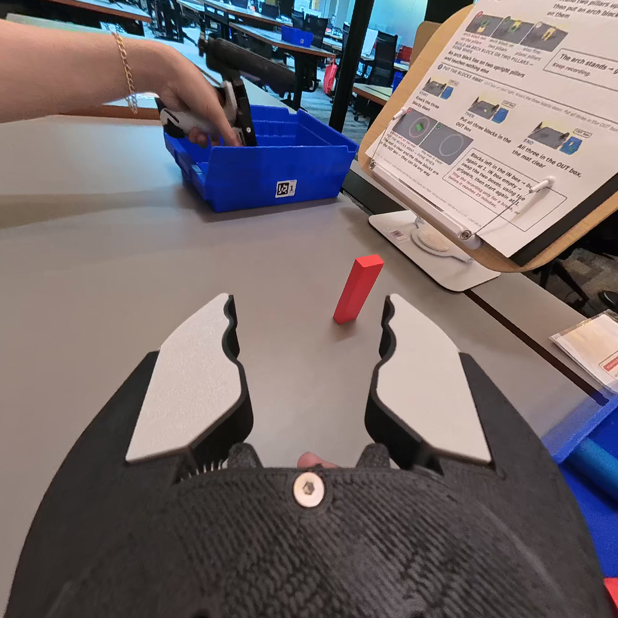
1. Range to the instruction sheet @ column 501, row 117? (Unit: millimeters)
about 313 mm
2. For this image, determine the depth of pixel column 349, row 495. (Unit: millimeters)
about 49 mm
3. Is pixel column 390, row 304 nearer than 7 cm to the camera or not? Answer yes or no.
no
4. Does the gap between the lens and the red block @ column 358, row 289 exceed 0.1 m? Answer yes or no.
yes
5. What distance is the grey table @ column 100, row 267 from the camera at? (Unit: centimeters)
about 30.5 cm
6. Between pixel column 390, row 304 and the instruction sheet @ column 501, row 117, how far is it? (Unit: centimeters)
about 36.0 cm
